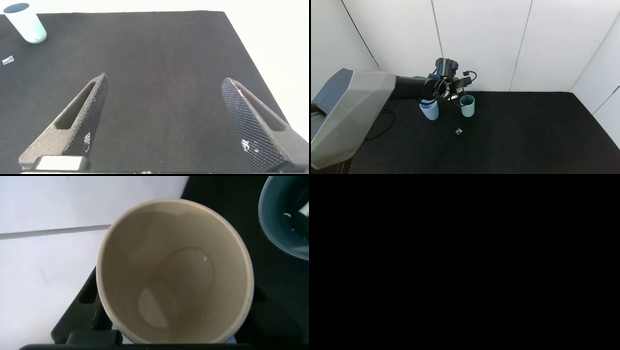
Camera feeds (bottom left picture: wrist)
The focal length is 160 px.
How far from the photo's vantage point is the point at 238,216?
208 millimetres

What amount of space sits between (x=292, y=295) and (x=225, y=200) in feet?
0.477

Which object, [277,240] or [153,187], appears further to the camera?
[153,187]

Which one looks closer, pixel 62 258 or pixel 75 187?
pixel 75 187

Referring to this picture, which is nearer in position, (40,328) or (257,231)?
(257,231)

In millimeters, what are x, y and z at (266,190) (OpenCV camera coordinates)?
(73, -46, 98)

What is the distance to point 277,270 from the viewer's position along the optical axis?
191 millimetres

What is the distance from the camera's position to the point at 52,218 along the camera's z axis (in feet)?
0.698

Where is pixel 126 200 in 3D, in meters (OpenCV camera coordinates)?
(-0.038, -0.094, 0.236)

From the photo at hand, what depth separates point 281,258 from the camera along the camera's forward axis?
18.5cm

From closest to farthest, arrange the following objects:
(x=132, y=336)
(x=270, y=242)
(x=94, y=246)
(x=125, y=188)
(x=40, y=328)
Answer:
(x=132, y=336) → (x=270, y=242) → (x=125, y=188) → (x=94, y=246) → (x=40, y=328)

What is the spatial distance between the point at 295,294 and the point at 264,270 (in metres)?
0.041

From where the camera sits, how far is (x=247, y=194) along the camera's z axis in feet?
0.635

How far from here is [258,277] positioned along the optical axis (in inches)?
8.23

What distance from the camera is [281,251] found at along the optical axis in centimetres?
18.3

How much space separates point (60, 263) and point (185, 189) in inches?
9.64

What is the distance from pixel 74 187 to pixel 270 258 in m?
0.265

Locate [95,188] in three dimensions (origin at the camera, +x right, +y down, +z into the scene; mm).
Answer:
(-75, -100, 209)

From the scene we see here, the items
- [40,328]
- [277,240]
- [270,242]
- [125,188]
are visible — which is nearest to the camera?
[277,240]

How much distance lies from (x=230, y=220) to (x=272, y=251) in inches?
2.60

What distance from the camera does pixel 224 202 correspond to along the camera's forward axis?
8.53 inches

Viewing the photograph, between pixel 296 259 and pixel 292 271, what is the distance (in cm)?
1.5

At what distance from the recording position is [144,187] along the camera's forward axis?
0.776ft
